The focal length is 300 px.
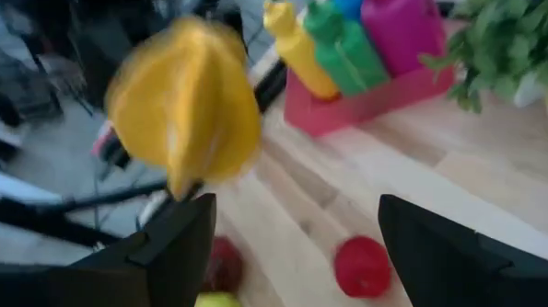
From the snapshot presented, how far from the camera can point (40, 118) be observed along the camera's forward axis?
194mm

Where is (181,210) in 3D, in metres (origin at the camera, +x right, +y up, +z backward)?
(-0.028, -0.017, -0.089)

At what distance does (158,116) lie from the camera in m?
0.138

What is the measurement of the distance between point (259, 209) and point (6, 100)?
399 mm

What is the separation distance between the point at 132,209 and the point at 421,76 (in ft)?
2.545

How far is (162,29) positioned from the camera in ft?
0.660

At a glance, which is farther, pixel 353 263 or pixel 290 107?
pixel 290 107

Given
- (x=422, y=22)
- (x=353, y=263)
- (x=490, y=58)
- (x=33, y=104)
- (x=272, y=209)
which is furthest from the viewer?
(x=272, y=209)

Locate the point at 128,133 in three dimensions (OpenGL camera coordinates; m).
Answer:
(-0.071, 0.010, -0.144)

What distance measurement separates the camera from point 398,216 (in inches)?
3.61

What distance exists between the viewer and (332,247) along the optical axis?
16.05 inches

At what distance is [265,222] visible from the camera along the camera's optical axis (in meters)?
0.506

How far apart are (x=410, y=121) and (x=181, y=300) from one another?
42.5 cm

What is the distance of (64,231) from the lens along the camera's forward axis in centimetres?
57.2

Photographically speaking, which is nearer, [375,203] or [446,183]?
[446,183]

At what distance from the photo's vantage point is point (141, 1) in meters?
0.219

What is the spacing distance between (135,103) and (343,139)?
39.6 centimetres

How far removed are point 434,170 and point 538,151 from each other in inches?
3.98

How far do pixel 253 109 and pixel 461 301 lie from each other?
104 mm

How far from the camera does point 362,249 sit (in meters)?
0.344

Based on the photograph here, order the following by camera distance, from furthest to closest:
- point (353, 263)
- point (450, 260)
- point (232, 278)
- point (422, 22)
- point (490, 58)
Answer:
point (232, 278) > point (422, 22) > point (353, 263) > point (490, 58) > point (450, 260)

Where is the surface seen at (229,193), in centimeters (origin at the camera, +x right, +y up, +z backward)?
(-9.0, -8.1, -60.5)

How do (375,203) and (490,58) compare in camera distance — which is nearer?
(490,58)
